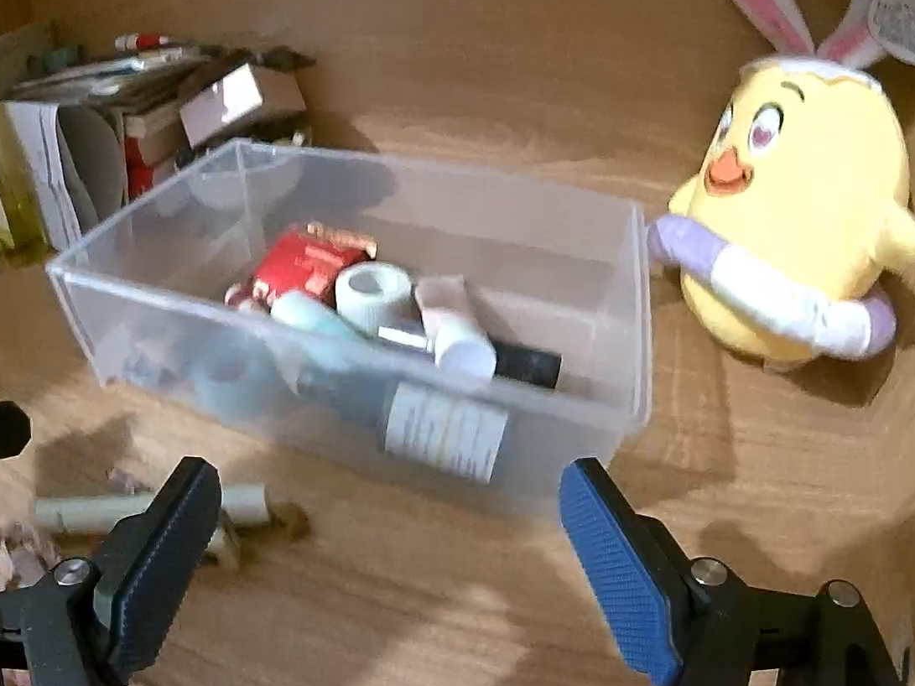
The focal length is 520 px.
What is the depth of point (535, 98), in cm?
33.5
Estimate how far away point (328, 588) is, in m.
0.174
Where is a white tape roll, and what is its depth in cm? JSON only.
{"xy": [370, 293], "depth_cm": 28.1}
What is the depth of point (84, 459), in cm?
21.9
